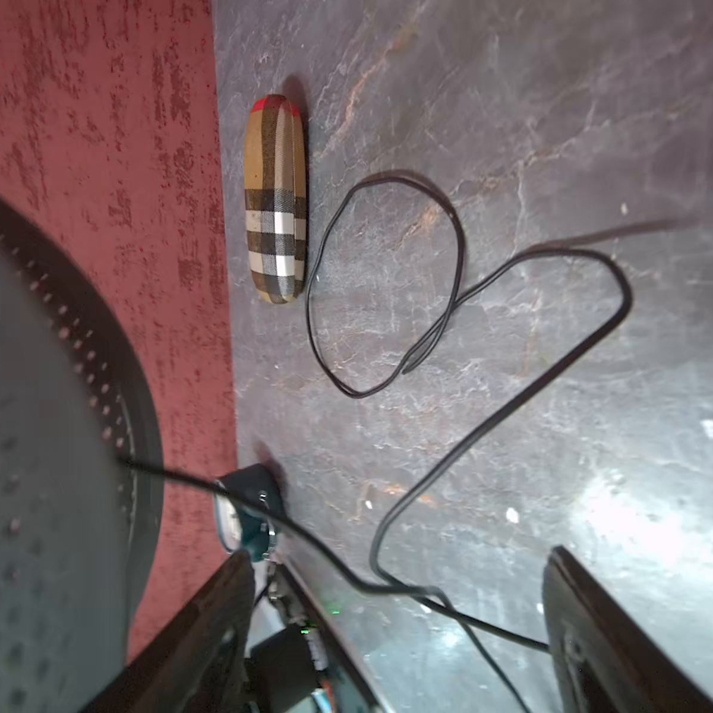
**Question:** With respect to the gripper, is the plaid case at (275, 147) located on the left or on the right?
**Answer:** left

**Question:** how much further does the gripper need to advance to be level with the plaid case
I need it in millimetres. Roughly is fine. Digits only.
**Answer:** 291

